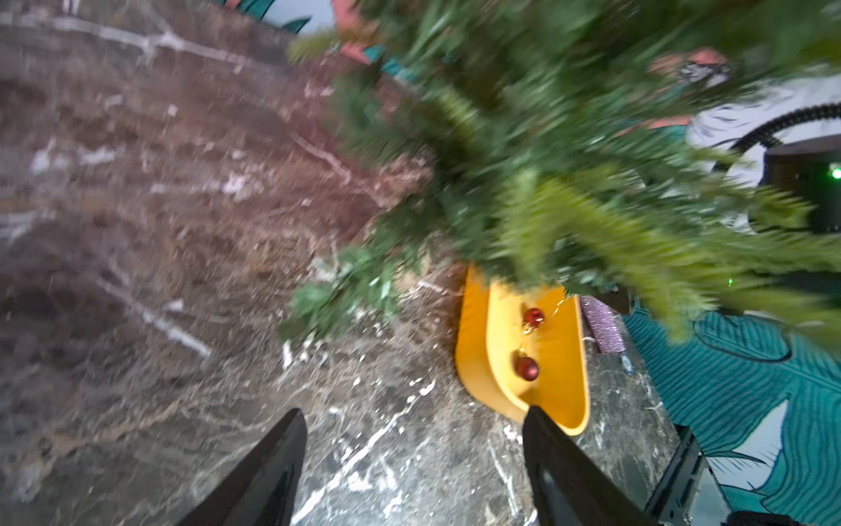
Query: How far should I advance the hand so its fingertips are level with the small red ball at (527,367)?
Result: Approximately 20.9 centimeters.
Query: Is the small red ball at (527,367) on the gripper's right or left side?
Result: Right.
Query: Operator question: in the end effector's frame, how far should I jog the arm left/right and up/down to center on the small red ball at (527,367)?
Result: 14.4 centimeters right, 19.8 centimeters down.
